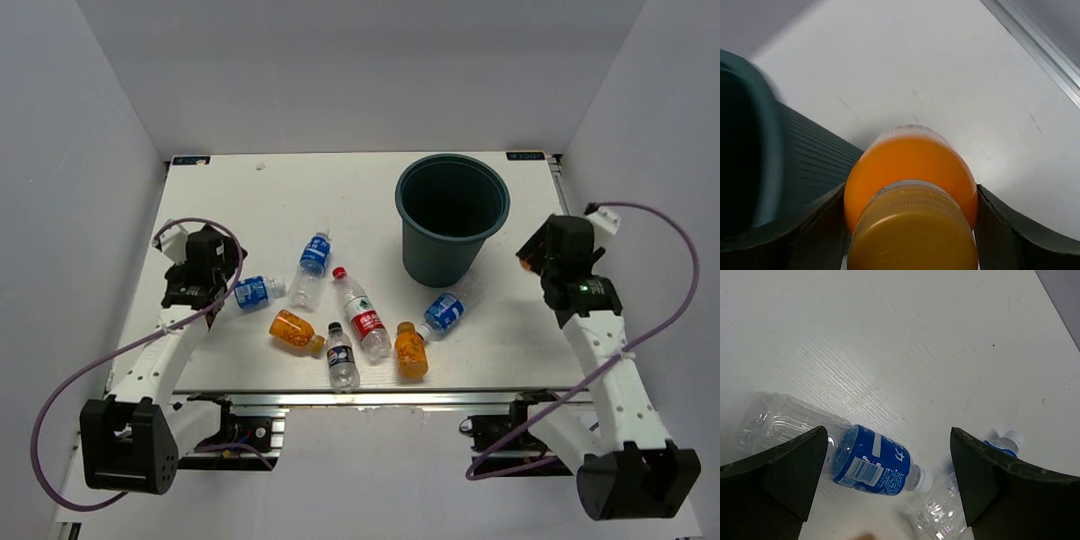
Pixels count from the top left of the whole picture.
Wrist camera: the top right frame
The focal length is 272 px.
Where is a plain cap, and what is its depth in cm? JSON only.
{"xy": [911, 268], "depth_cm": 8.0}
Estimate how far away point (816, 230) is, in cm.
9.4
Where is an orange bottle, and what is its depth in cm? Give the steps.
Position in the image: (911, 164)
Endpoints: (846, 223), (974, 223)
Span in pixels = 974 - 846 = 128 px
Real span ≈ 5.5 cm
Distance from the camera = focal length * real span / span in pixels = 272 * 5.5 / 128 = 11.7 cm
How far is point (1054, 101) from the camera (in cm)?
36.4
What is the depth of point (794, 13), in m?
0.52
